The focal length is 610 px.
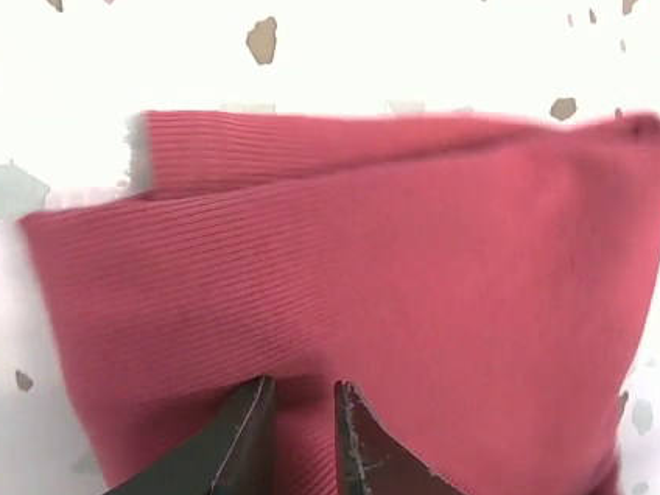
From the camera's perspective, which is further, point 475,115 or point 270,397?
point 475,115

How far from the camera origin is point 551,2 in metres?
0.21

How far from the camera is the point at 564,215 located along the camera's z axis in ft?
0.66

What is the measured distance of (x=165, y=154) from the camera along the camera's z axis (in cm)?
14.6

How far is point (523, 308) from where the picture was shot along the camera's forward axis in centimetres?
19.3

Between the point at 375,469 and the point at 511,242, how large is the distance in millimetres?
117

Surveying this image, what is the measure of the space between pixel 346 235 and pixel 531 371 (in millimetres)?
89

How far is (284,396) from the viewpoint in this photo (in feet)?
0.49

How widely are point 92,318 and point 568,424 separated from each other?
0.17m

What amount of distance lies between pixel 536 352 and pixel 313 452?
3.44 inches

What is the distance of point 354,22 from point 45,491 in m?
0.15

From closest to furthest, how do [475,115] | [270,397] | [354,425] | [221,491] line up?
[221,491]
[354,425]
[270,397]
[475,115]

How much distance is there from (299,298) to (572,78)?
0.14 meters

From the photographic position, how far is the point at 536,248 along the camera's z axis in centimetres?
19.5

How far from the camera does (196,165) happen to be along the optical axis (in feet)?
0.49

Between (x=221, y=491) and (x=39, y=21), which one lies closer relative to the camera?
(x=221, y=491)

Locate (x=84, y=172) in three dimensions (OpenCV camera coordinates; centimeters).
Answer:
(-5.7, -1.7, 14.2)

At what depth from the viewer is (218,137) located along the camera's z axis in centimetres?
15.1

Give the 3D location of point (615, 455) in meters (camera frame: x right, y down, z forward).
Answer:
(0.116, 0.084, 0.238)

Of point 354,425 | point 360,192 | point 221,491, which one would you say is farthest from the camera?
point 360,192

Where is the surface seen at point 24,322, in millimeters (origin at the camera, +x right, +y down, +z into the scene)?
(-70, 17, 138)

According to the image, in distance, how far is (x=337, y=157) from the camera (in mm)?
162

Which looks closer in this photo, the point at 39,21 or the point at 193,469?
the point at 193,469
